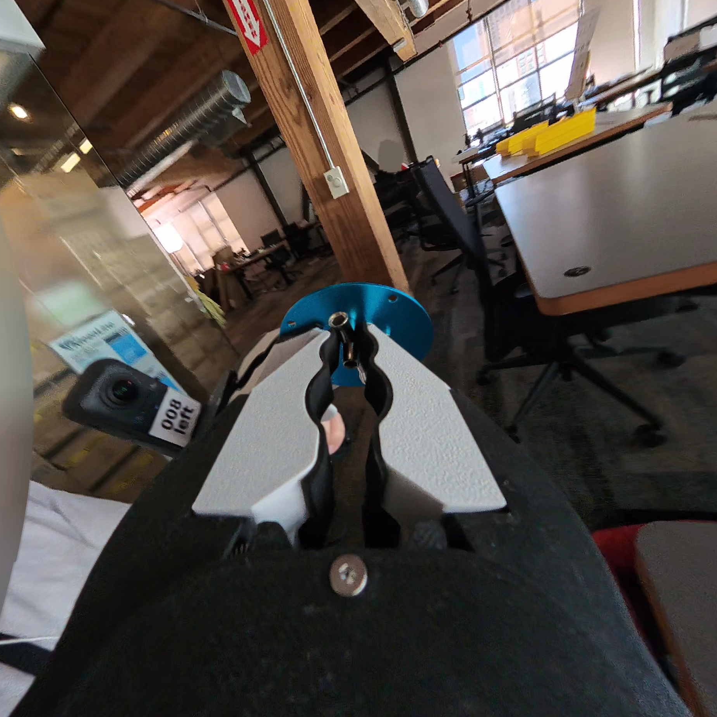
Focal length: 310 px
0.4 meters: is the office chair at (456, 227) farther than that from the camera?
yes

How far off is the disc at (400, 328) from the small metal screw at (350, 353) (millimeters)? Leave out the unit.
30

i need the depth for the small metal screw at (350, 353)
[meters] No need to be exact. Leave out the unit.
0.14

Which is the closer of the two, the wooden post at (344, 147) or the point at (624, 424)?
point at (624, 424)

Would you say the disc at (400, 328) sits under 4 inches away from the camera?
no

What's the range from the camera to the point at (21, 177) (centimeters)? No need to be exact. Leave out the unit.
167

